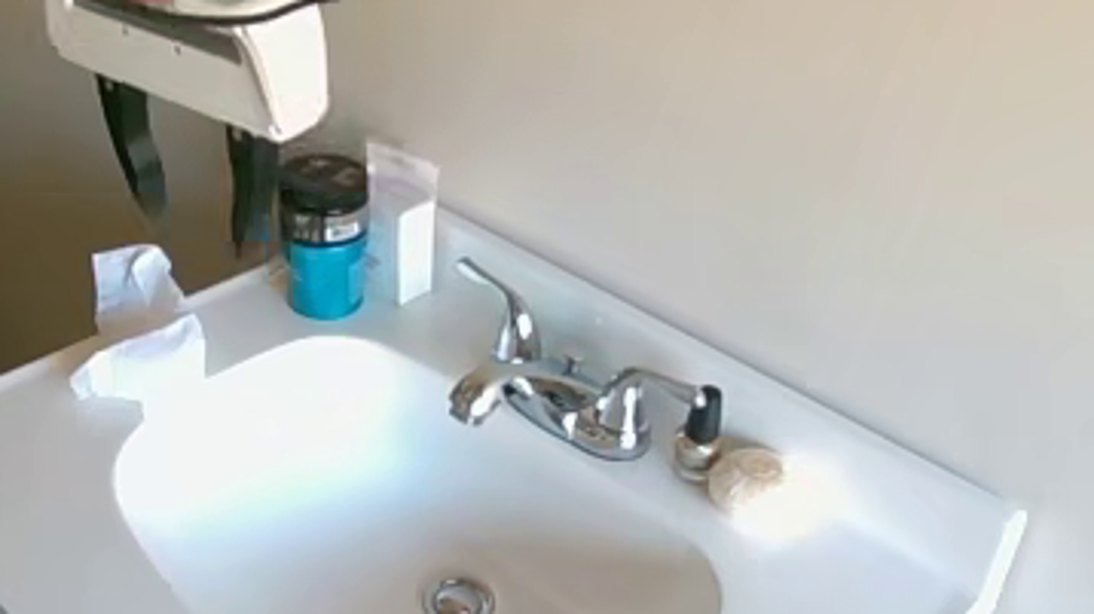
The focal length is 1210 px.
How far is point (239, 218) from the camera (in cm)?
70.8
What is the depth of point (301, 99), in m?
0.63
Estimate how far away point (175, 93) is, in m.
0.68
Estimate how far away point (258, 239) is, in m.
0.73
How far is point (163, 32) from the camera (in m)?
0.66
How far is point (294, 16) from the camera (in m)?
0.62
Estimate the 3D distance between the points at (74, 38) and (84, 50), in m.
0.009
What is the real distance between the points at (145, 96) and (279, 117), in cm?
14.3
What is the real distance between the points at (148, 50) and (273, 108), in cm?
9.9
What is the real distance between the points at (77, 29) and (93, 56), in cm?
1.8
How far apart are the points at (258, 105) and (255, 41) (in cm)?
4.0
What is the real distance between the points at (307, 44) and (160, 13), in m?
0.09
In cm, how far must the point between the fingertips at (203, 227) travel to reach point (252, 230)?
5.3
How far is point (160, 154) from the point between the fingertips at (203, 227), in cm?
5.4
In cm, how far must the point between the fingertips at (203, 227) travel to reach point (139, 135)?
6.8
